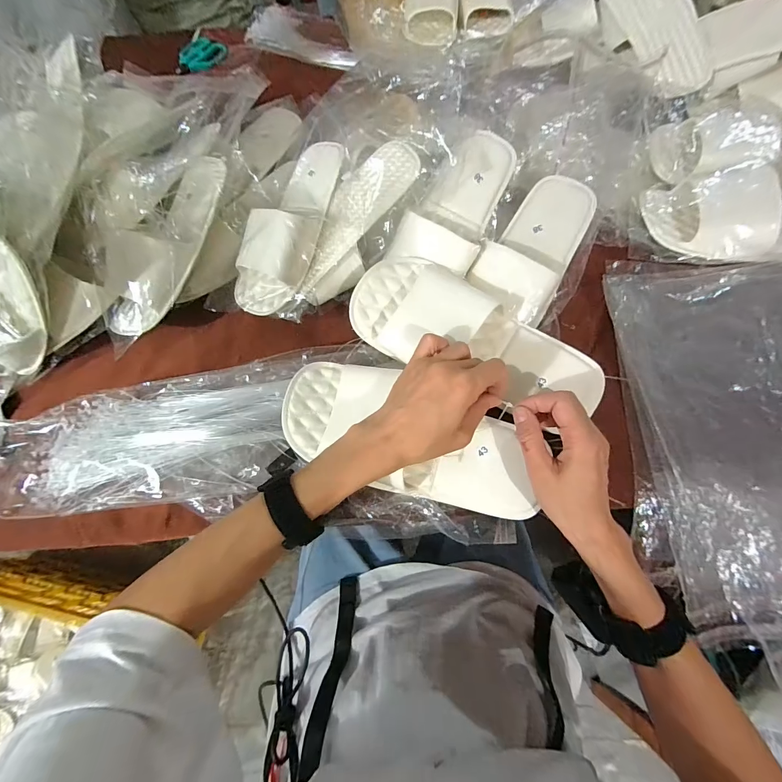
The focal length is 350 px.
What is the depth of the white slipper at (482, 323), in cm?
36.8
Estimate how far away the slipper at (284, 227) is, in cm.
41.3
